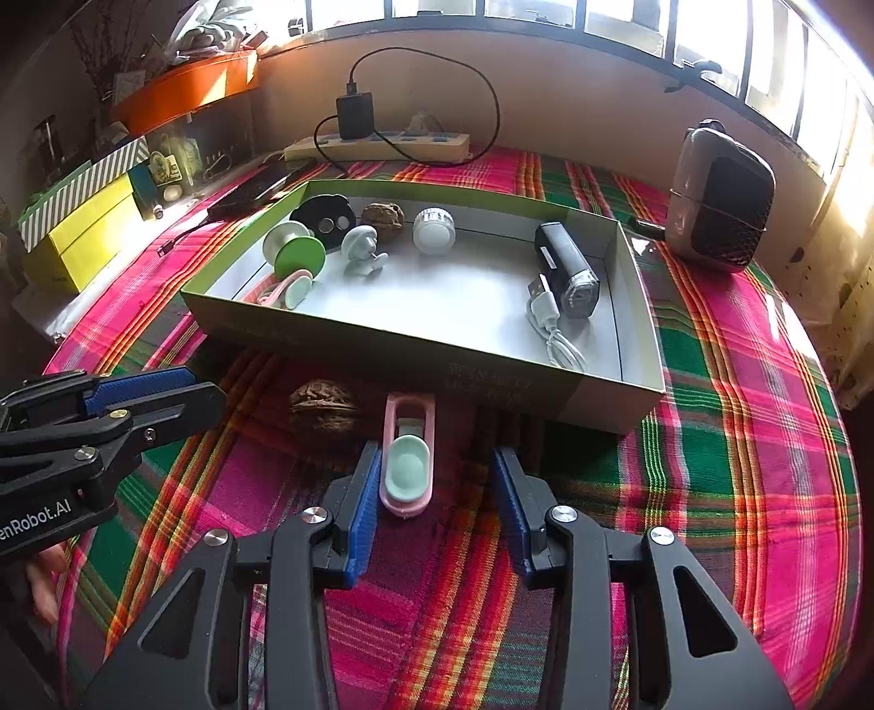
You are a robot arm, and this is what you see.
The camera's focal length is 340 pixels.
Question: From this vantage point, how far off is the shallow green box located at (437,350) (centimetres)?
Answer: Somewhere near 12.3 centimetres.

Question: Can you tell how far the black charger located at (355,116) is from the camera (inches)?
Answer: Its depth is about 13.7 inches.

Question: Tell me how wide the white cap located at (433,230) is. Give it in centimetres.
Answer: About 2.7 centimetres across.

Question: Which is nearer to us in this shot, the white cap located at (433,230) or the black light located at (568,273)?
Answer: The black light, by the look of it.

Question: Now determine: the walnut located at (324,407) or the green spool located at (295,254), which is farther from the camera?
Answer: The green spool is more distant.

